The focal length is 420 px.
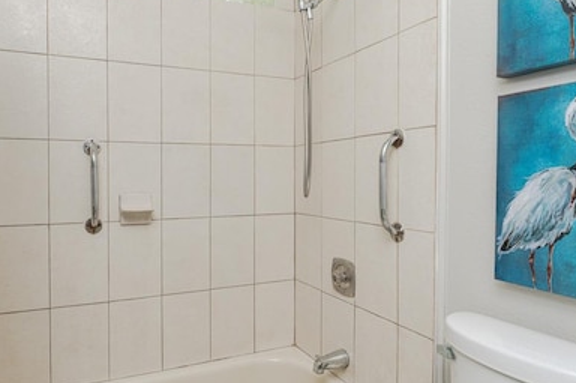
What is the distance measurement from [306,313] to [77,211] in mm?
997

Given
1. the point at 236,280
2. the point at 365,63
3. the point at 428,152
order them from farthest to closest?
the point at 236,280, the point at 365,63, the point at 428,152

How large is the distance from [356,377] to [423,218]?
636 mm

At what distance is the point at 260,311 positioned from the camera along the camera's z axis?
181 cm

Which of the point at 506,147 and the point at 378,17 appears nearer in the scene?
the point at 506,147

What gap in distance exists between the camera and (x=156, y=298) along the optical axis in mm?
1585

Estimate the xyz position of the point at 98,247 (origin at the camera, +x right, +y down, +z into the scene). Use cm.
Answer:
(-69, 20, 147)

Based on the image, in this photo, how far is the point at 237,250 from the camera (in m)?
1.74

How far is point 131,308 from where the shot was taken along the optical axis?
154 cm

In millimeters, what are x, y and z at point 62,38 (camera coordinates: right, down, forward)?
(-784, -530, 1371)

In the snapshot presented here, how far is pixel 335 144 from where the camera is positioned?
1.58 meters

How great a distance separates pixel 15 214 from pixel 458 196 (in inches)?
53.4

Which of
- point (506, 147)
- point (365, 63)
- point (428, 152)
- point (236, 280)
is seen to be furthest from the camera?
point (236, 280)

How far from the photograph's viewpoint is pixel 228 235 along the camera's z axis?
5.63ft

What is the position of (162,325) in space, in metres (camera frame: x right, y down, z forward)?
(-0.49, 0.51, 1.60)

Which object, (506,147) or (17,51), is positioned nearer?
(506,147)

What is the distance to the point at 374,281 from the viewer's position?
1.41 metres

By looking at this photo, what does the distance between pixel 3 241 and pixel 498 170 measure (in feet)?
4.79

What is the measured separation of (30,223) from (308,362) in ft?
3.85

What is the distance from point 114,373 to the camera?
1522mm

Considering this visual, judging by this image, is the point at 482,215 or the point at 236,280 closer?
the point at 482,215

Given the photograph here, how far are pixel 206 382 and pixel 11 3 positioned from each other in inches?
60.0

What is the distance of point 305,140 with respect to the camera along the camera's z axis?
67.0 inches
